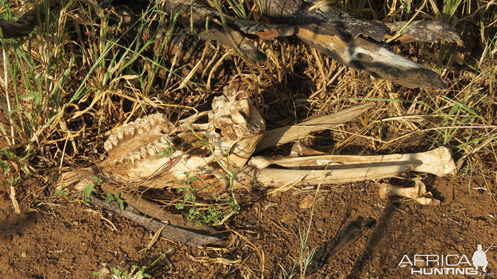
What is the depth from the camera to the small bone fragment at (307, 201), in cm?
235.4
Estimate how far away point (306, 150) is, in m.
2.500
